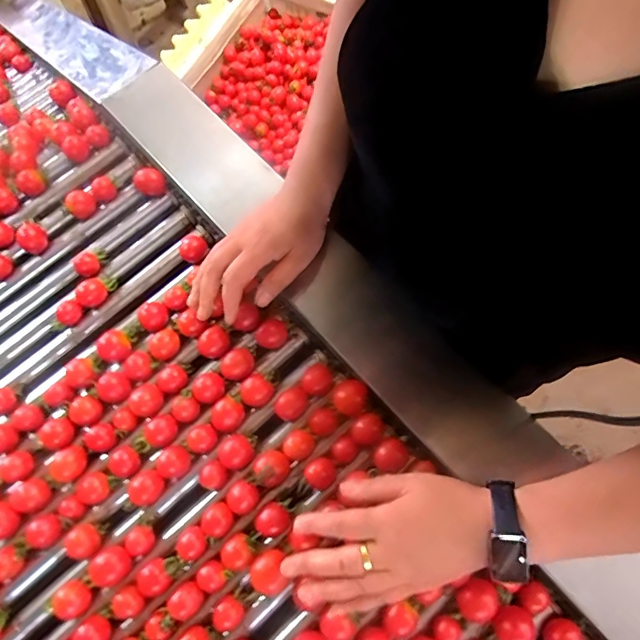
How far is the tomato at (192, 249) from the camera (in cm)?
48.8
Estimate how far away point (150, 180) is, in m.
0.501
